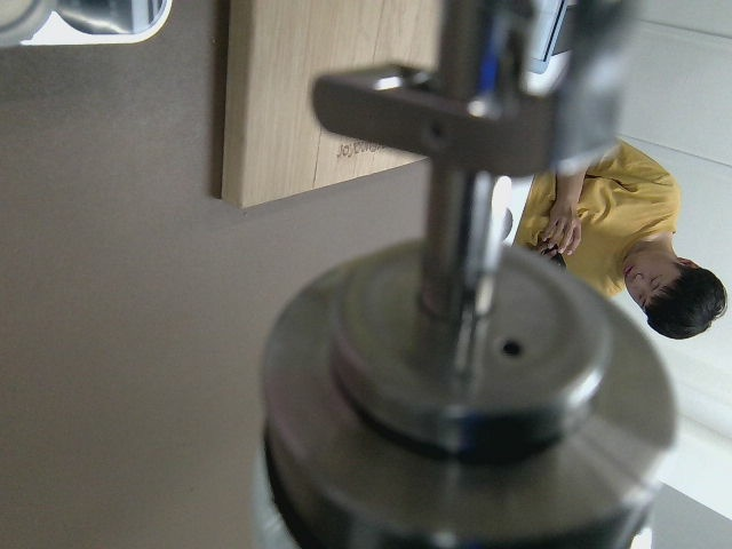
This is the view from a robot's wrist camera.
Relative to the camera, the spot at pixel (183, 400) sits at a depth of 356 millimeters.
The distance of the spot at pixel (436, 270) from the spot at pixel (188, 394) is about 285 millimeters.
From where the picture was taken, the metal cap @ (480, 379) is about 111 millimeters away.
